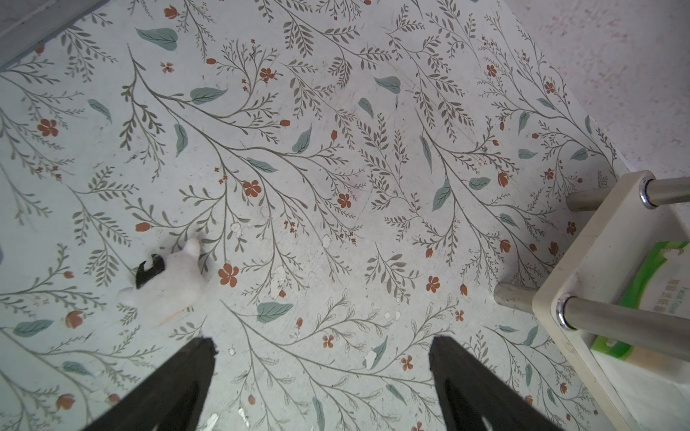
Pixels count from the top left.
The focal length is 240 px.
For this image, determine the depth of pixel (231, 36). In this image, the depth of pixel (231, 36) is roughly 23.0 cm.
Give me the depth of pixel (441, 174). The distance from the camera to pixel (441, 174) is 26.7 cm.
If I'm looking through this camera, how far away is pixel (358, 310)? Seen from the camera, pixel (358, 310) lies at a depth of 23.4 cm.
Would you say pixel (214, 401) or pixel (307, 25) is farther from the camera? Of pixel (214, 401) and pixel (307, 25), the one with the larger depth is pixel (307, 25).
Estimate the real-world distance between pixel (441, 174) and pixel (214, 401). Measured point to point, pixel (441, 174) and pixel (214, 401) are 29.7 cm apart.
What's the range from the camera to pixel (308, 253)? The distance from the camera to pixel (308, 253) is 22.8 cm.
